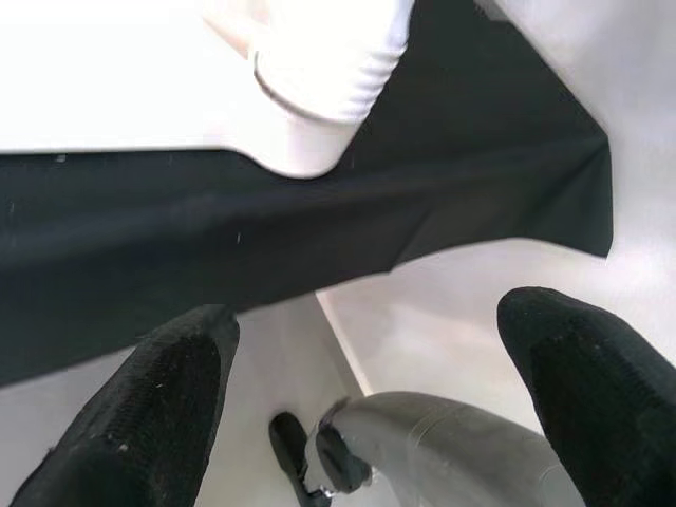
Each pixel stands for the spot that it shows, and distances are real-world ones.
The Euclidean distance from pixel (603, 210) to pixel (394, 53) measures 31 centimeters.
Seen from the camera, pixel (483, 473) lies at a depth of 29 centimeters.
Along the camera's viewing axis, pixel (603, 210) is 39 centimeters out.
Between pixel (394, 53) and pixel (641, 95), the greater distance from the camera belongs to pixel (641, 95).
From where the picture was taken, pixel (648, 431) is about 6 centimeters away.
Looking at pixel (656, 450) and pixel (274, 174), the camera sits closer to pixel (656, 450).
